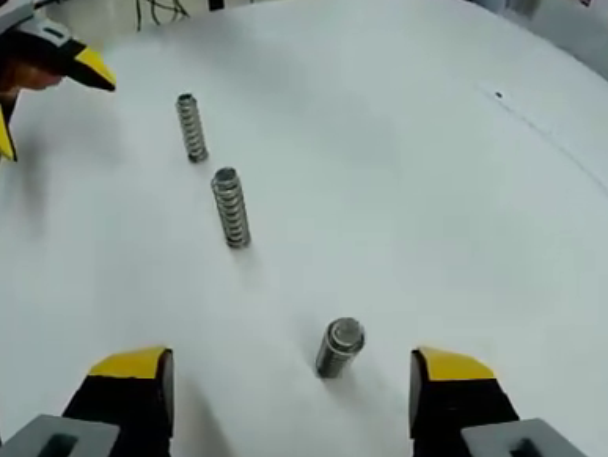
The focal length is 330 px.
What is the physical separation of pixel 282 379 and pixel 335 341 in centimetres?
5.1

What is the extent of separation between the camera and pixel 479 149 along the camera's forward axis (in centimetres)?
28.5

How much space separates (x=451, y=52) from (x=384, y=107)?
0.847 ft

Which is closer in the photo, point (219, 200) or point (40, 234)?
point (219, 200)

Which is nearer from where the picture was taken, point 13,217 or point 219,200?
point 219,200

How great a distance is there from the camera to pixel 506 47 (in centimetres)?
52.3

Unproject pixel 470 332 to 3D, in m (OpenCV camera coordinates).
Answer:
(0.099, 0.062, 0.174)

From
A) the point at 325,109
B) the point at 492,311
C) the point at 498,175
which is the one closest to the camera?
the point at 492,311

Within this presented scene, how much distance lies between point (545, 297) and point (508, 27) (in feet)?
2.763

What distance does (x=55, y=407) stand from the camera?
12.9 cm

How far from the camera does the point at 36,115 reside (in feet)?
1.032

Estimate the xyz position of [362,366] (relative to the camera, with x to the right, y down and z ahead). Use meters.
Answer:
(0.031, 0.072, 0.162)

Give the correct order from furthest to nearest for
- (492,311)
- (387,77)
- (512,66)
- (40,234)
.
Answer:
1. (512,66)
2. (387,77)
3. (40,234)
4. (492,311)

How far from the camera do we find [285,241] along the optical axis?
0.211m

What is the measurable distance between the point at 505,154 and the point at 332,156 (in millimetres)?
180

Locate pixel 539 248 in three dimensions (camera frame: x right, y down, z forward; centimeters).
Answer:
(18.4, 1.8, 21.3)

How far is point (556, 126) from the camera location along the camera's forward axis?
0.340m

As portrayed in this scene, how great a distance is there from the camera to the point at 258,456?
5.16 inches

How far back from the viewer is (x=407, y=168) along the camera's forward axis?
0.853ft

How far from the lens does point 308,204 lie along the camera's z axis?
0.231 metres

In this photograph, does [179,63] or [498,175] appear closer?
[498,175]

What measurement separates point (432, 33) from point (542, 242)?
0.460 metres

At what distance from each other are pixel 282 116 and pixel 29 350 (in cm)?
28.4
